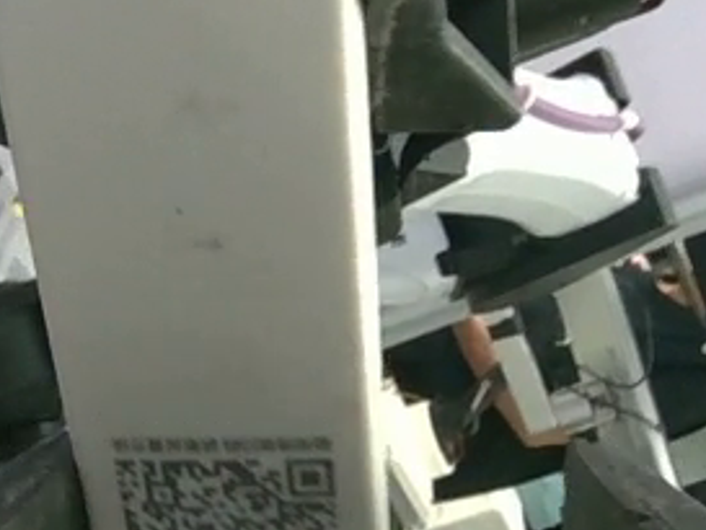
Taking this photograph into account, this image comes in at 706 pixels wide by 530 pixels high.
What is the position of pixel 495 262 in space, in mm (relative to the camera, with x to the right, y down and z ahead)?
(71, -1, 564)

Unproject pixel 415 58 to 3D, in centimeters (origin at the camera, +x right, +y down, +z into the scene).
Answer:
(0.8, -2.6, 14.3)

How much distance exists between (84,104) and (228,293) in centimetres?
2.4

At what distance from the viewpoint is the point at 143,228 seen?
0.115 metres

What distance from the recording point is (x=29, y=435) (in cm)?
56.6

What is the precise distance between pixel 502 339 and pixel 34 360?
1.991 ft

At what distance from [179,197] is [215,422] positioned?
2.7 centimetres

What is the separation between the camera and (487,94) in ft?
0.544

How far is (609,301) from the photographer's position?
1.029 meters

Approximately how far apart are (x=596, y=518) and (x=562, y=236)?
16.94 inches

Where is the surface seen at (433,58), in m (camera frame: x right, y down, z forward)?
(0.010, -0.027, 0.146)

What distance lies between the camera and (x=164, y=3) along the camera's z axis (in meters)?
0.104

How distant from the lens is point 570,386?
1.073 metres

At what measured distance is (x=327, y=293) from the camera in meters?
0.117

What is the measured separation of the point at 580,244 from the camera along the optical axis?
54.0 centimetres

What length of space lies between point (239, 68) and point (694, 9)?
772 millimetres

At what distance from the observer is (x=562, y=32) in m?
0.280
